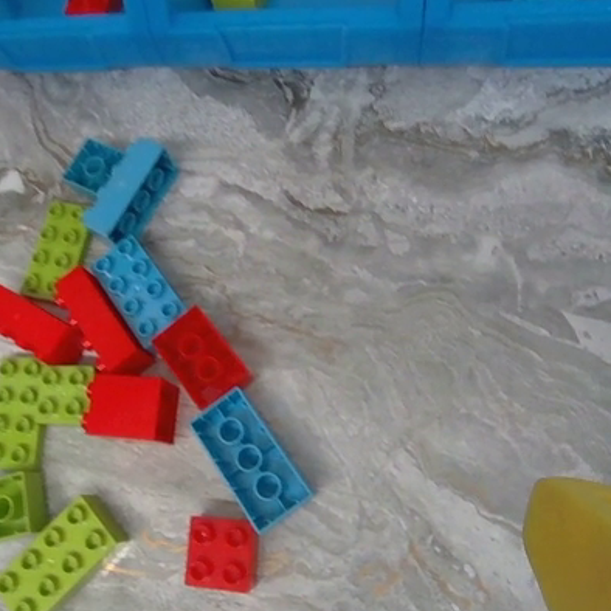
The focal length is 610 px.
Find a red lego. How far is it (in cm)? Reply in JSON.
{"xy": [194, 349], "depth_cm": 32.1}
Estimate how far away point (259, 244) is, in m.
0.35
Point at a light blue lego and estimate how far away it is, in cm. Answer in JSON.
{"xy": [267, 484], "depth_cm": 29.4}
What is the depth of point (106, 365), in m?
0.32
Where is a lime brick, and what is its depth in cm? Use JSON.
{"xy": [70, 548], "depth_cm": 30.3}
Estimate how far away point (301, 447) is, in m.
0.31
